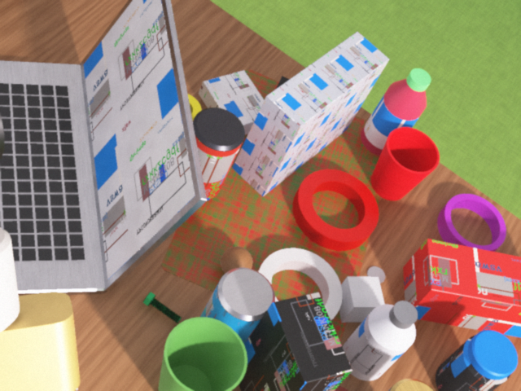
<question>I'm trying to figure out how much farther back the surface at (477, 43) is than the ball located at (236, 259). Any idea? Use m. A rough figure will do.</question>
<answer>1.4</answer>
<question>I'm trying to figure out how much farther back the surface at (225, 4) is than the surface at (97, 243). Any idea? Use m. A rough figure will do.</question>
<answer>1.2</answer>
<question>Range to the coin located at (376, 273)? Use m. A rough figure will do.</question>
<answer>1.3</answer>
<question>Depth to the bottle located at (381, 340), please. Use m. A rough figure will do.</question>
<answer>1.1</answer>
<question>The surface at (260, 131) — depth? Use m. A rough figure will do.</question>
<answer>1.2</answer>
